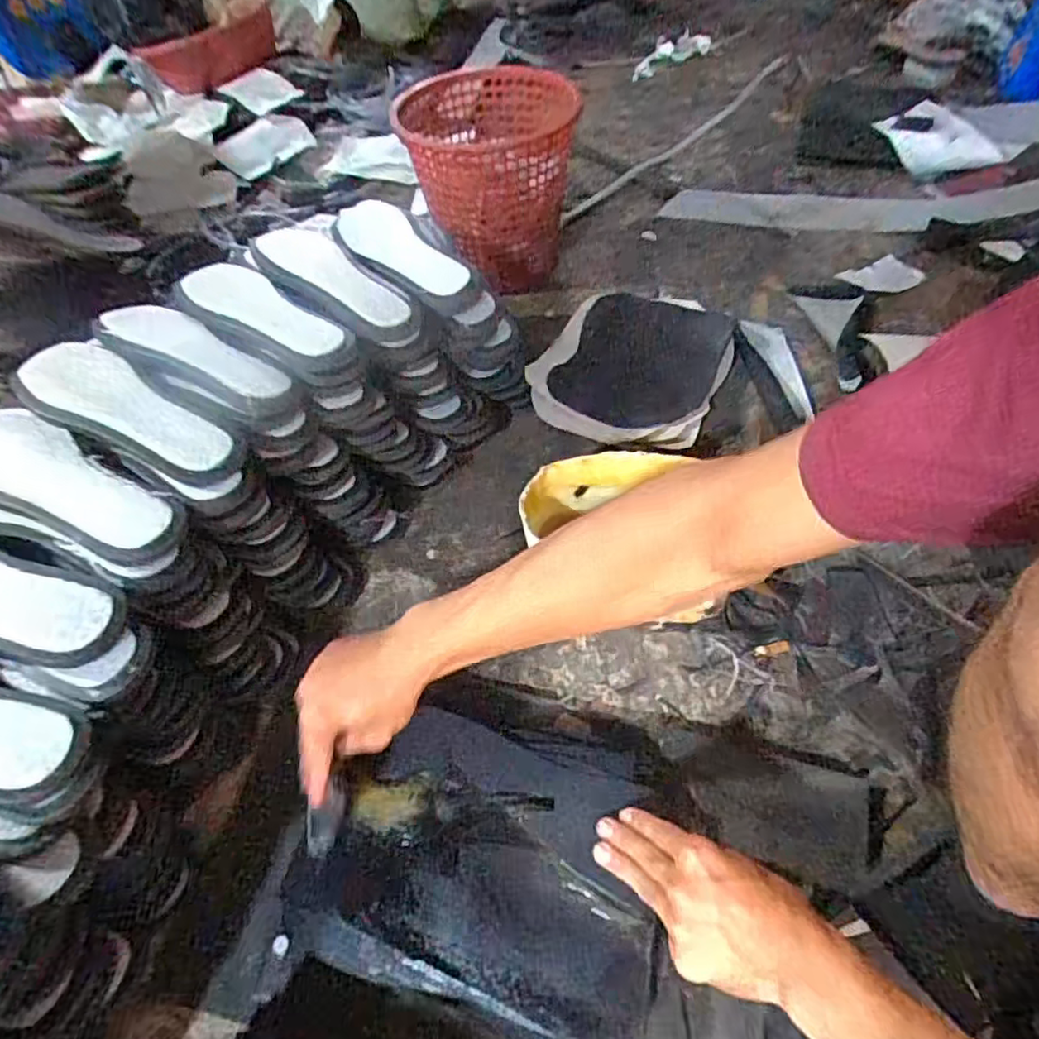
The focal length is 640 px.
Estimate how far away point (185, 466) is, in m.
0.575
